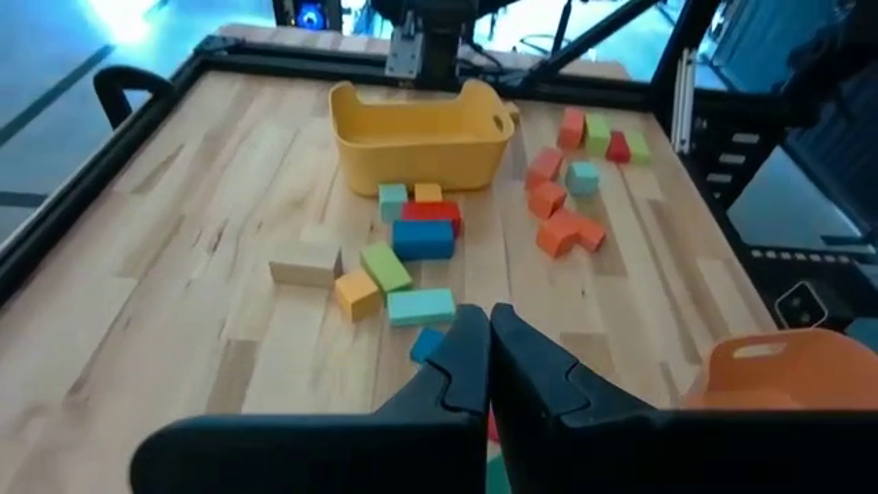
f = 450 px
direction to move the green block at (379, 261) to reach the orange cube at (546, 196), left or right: right
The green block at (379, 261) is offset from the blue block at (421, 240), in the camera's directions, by 4.1 centimeters left, 2.0 centimeters down and 0.9 centimeters back.
